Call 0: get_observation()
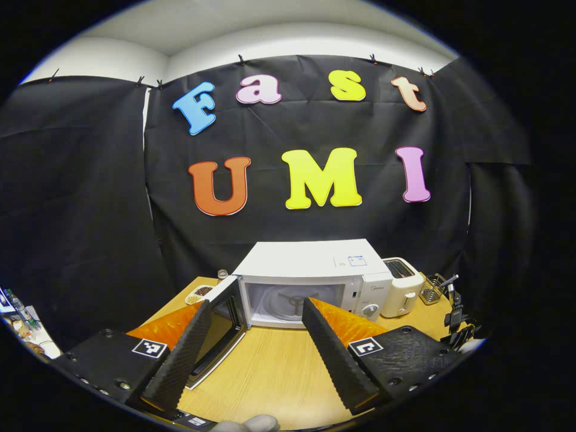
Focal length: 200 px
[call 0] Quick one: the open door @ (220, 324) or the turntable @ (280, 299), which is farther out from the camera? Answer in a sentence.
The farther one is the turntable.

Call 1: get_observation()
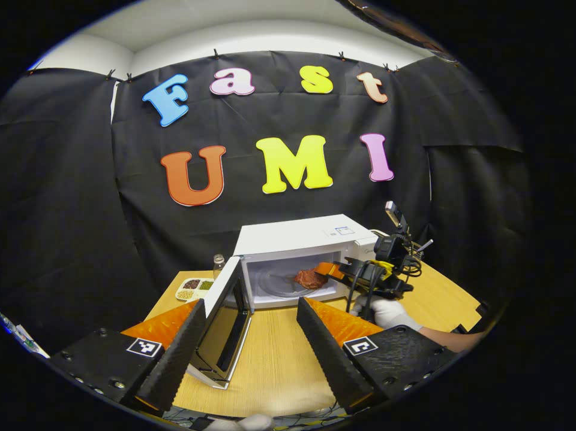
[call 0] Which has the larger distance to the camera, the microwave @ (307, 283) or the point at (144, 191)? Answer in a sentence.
That would be the point at (144, 191).

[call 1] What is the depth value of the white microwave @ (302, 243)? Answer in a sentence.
It's about 48.5 cm away.

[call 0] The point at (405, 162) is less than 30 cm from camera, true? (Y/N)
N.

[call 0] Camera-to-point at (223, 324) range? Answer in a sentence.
I'd say 39.6 cm.

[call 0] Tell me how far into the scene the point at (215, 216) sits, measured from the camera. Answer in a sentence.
I'd estimate 82.8 cm.

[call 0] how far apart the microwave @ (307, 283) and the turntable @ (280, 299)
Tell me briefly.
Roughly 24.7 cm.

